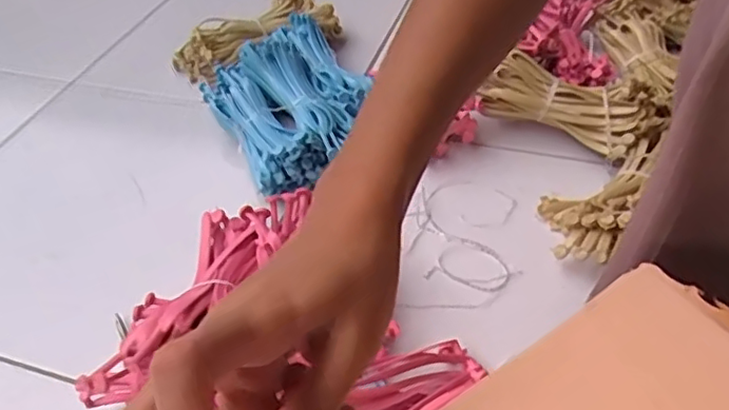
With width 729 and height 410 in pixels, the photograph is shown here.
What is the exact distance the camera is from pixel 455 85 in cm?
29.5

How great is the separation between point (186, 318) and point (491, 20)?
287 mm

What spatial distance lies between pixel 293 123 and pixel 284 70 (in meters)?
0.09

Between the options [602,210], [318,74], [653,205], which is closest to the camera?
[653,205]

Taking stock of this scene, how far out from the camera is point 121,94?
2.733 feet

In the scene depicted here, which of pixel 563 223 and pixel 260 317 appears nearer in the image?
pixel 260 317

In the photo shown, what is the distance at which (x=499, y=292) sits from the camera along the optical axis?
1.875 feet

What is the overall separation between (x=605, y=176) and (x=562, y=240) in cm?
10.4

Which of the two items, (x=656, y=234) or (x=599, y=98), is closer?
(x=656, y=234)

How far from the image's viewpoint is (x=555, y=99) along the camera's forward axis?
0.67m

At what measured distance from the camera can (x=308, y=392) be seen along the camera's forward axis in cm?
21.2

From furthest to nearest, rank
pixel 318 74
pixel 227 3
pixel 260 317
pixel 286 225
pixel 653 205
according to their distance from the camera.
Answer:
pixel 227 3 → pixel 318 74 → pixel 286 225 → pixel 653 205 → pixel 260 317

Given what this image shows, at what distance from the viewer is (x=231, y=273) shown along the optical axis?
499mm

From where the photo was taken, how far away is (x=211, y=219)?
0.56m

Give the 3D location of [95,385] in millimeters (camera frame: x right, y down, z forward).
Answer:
(-179, 120, 413)

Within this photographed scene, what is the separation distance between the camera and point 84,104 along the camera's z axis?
0.81 m

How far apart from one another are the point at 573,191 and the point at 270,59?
364 millimetres

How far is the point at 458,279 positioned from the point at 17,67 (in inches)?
47.35

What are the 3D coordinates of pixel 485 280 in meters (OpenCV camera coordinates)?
(0.109, 0.069, 0.579)

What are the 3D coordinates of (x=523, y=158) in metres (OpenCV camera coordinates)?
(0.169, -0.049, 0.681)

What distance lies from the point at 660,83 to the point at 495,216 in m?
0.26

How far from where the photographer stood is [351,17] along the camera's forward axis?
1314mm

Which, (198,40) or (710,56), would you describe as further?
(198,40)
